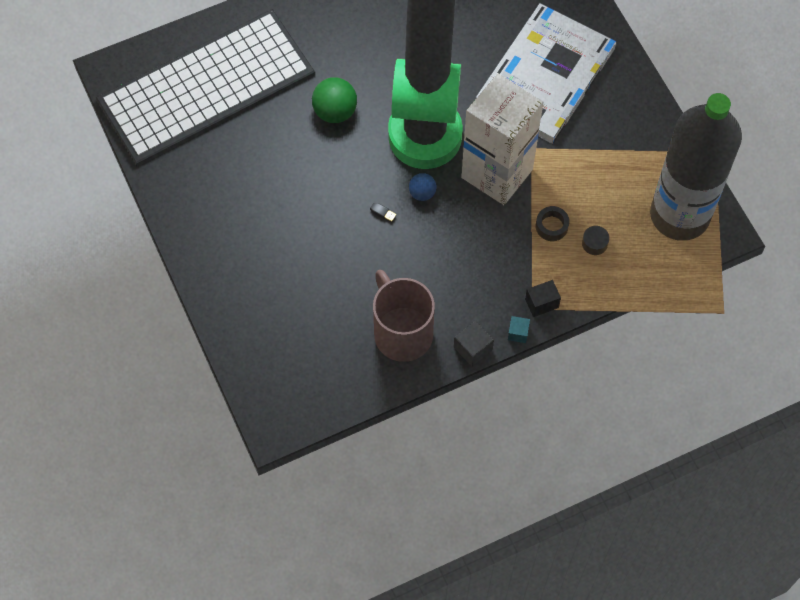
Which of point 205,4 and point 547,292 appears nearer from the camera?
point 547,292

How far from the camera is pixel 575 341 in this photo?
3082mm

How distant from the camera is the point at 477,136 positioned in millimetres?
2237

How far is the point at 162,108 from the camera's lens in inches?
94.62

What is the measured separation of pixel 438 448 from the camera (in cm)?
299.8

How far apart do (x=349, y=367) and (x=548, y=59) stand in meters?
0.565

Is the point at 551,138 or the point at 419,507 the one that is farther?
the point at 419,507

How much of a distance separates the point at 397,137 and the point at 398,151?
0.020 meters

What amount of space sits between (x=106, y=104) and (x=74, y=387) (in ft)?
2.625

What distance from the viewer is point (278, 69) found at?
2433 millimetres

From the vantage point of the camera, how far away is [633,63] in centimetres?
245.3

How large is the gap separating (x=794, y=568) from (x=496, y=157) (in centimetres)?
90.9

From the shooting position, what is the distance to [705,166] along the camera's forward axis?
2130 millimetres

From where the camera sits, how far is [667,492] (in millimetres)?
1681

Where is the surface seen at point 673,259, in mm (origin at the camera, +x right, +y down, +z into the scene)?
(390, -58, 2323)

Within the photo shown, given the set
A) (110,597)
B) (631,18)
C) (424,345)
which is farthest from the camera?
(631,18)

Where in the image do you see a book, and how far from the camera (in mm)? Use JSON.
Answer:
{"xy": [555, 65], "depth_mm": 2428}

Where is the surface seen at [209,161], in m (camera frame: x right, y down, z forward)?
(-0.279, -0.203, 2.387)

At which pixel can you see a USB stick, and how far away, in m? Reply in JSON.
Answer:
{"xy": [382, 211], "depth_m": 2.342}
